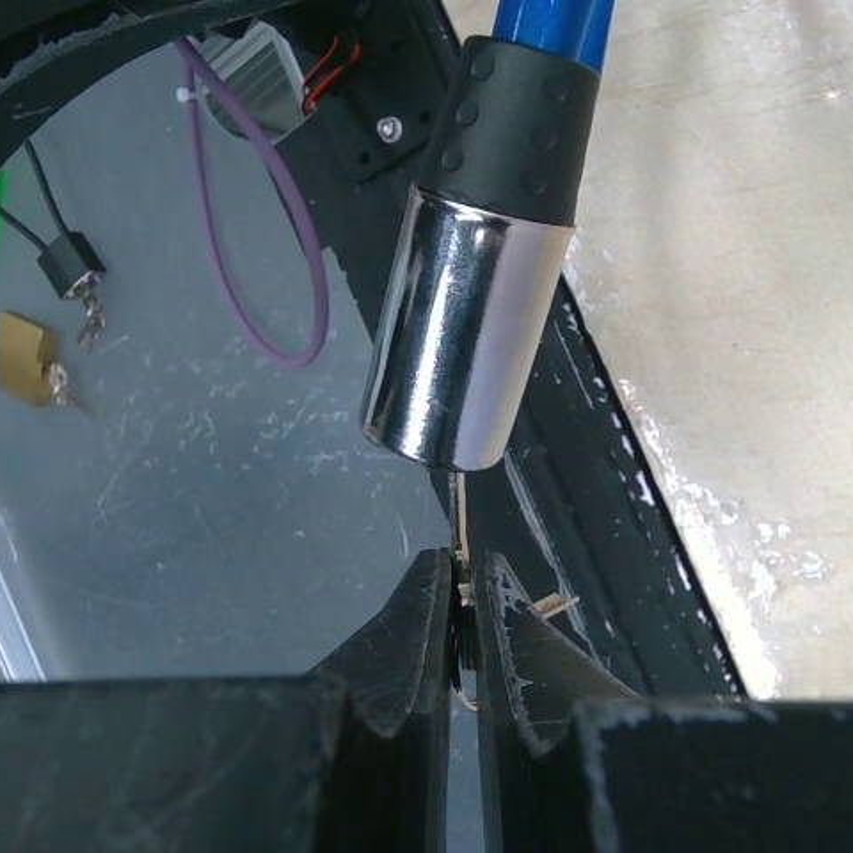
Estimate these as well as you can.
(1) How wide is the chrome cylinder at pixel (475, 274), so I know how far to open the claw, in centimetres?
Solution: 2.2 centimetres
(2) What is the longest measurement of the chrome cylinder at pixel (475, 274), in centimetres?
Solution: 3.7 centimetres
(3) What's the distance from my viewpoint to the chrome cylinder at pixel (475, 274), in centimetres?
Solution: 10.4 centimetres
